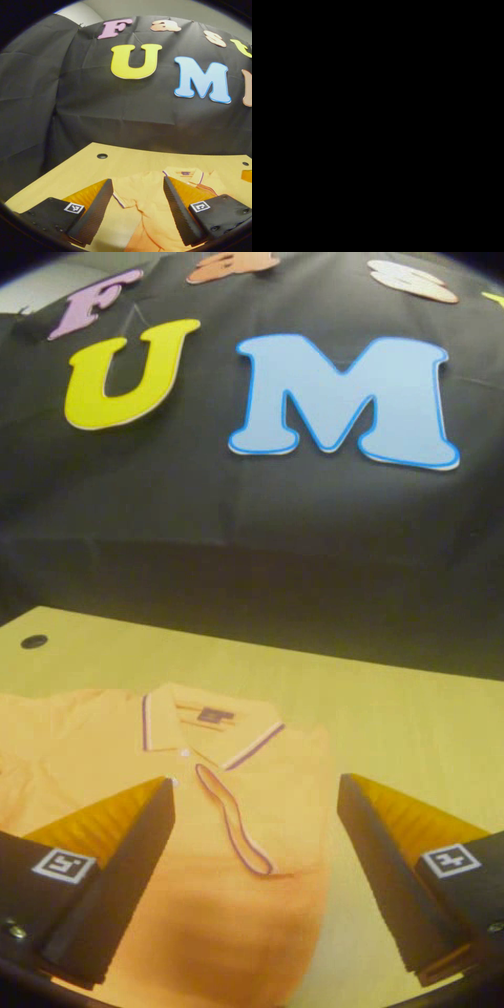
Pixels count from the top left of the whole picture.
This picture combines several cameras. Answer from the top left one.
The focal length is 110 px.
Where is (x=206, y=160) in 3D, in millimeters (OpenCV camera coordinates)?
(446, 223, 485)

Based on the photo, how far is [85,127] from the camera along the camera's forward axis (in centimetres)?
81.3

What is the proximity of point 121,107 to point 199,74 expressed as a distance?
1.849 ft

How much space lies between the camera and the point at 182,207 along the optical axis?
0.06 m

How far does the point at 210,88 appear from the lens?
509 mm

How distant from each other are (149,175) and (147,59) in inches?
29.80

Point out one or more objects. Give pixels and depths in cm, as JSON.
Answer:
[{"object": "spread sleeve", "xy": [127, 192], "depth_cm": 31.8}]

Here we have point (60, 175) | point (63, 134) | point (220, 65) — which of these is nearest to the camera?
point (60, 175)

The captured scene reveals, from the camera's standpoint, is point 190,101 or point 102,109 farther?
point 102,109

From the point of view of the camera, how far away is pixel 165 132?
0.64 m

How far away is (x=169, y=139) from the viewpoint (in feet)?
2.09

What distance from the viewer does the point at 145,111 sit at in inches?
26.04

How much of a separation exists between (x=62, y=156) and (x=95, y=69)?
36.47 inches

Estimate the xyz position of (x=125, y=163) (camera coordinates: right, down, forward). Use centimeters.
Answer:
(-0.4, 20.3, 51.6)

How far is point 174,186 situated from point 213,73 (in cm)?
76.8

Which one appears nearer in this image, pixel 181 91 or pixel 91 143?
pixel 181 91

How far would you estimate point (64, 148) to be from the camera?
0.92 m

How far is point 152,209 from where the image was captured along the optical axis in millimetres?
229
